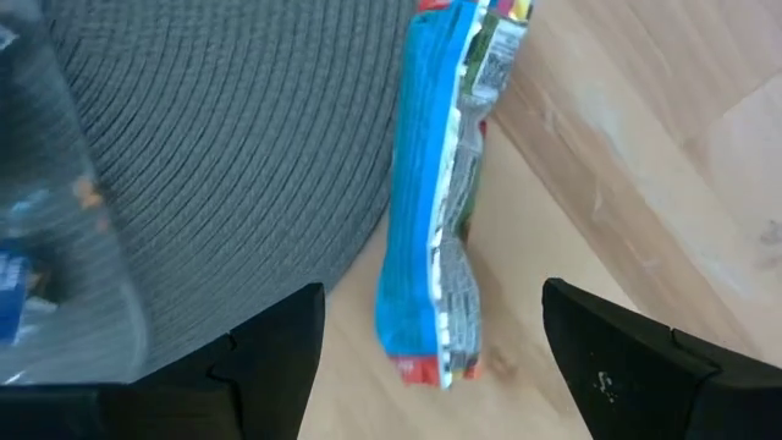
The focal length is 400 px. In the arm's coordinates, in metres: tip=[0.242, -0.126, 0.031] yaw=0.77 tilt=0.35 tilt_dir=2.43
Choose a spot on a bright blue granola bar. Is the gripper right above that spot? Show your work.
Bright blue granola bar: at (438, 208)
Where the gripper would land: (428, 286)
Gap right in the image ~ 0.002 m
Gap up in the image ~ 0.024 m
Image right, in the arm's axes = (cos(yaw), sin(yaw)) = (cos(0.77), sin(0.77)) = (0.718, 0.696)
Image up, in the arm's axes = (-sin(yaw), cos(yaw)) = (-0.696, 0.718)
Move = gap right * image right + gap up * image up = 0.002 * (0.718, 0.696) + 0.024 * (-0.696, 0.718) = (-0.015, 0.019) m
Goal = tip + move = (0.242, -0.126) + (-0.015, 0.019) = (0.227, -0.107) m
Distance to move = sqrt((-0.015)**2 + 0.019**2) = 0.024 m
Lined up (within 0.02 m)? 0.024 >= 0.02, so no
